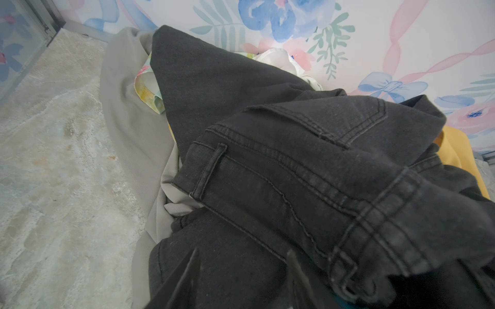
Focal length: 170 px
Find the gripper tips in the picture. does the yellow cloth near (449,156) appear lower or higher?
The yellow cloth near (449,156) is higher in the picture.
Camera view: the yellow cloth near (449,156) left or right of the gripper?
Right!
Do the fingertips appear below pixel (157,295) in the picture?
No.
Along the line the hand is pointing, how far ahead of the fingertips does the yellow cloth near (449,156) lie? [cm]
That'd be 15.0 cm.
